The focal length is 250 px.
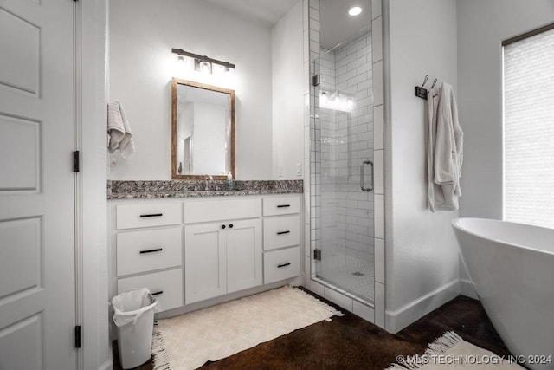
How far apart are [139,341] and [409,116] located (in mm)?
2215

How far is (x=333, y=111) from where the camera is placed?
2.46m

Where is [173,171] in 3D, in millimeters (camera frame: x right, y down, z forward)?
(-955, -128, 2324)

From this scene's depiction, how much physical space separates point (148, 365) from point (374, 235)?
1.59 m

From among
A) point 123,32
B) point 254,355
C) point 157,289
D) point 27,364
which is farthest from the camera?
point 123,32

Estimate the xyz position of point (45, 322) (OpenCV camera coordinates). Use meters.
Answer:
(-0.99, 0.59, 1.07)

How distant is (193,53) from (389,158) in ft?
6.78

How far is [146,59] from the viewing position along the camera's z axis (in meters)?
2.23

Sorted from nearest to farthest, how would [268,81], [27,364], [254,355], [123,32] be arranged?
[27,364]
[254,355]
[123,32]
[268,81]

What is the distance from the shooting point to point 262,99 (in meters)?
2.83

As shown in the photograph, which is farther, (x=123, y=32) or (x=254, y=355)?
(x=123, y=32)

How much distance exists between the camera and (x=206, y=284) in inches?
74.9

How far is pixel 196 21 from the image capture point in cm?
247

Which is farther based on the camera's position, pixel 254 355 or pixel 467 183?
pixel 467 183

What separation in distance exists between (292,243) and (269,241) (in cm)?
25

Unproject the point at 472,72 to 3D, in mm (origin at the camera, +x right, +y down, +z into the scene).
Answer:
(1700, -980, 2191)

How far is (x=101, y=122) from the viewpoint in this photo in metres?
1.26

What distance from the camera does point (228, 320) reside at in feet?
5.90

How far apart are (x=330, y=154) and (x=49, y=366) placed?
7.53 feet

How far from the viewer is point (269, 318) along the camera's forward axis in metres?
1.82

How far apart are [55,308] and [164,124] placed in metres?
1.63

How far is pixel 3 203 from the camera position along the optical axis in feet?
3.08

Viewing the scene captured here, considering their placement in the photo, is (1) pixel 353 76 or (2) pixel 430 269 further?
(1) pixel 353 76
